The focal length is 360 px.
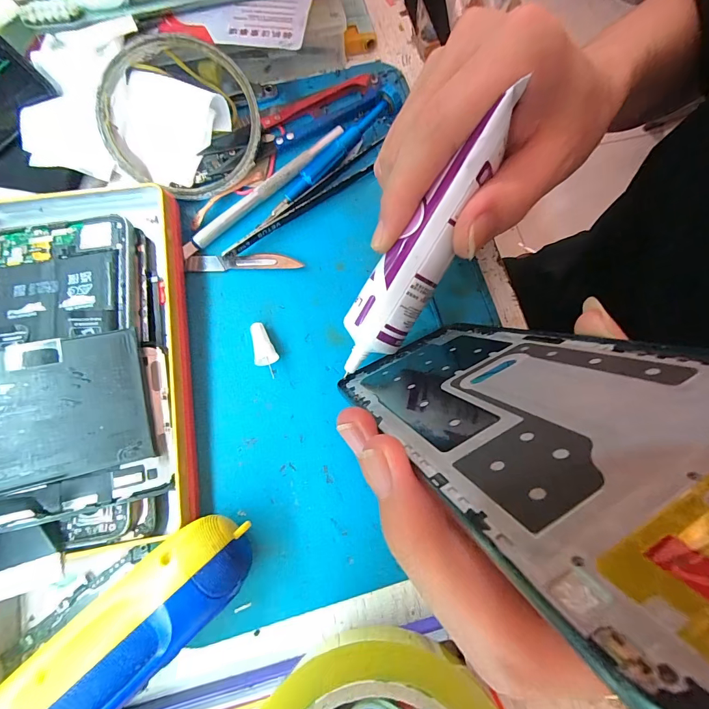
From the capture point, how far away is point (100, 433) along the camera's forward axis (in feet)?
0.531

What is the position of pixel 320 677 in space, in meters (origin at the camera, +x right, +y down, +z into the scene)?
(-0.011, 0.111, 0.131)

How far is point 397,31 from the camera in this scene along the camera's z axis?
24.3 centimetres

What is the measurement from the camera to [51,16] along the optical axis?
19.3 centimetres

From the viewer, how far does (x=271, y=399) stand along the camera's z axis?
19.0cm

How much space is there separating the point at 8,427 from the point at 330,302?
0.483ft

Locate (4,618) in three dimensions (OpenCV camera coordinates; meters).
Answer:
(-0.149, 0.113, 0.167)

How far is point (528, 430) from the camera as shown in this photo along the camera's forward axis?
0.275ft

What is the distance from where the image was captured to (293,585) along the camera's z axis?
6.77 inches

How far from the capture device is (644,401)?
0.252 feet

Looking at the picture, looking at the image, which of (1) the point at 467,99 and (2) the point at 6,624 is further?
(2) the point at 6,624

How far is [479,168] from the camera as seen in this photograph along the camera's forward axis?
0.432ft

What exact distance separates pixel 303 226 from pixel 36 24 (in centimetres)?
17.2

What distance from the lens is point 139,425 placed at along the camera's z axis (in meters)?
0.166

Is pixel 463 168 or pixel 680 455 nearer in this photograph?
pixel 680 455

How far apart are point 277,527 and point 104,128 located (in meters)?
0.230

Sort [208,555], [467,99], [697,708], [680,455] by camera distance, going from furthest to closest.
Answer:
[208,555] > [467,99] > [680,455] > [697,708]

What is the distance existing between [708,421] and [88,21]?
320 millimetres

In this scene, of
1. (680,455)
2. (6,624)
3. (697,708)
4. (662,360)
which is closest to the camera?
(697,708)

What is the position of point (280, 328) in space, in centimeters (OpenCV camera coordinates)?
(-4.0, -1.5, 19.8)

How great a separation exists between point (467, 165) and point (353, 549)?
6.75 inches

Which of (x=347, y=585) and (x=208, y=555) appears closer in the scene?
(x=208, y=555)

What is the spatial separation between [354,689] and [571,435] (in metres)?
0.112
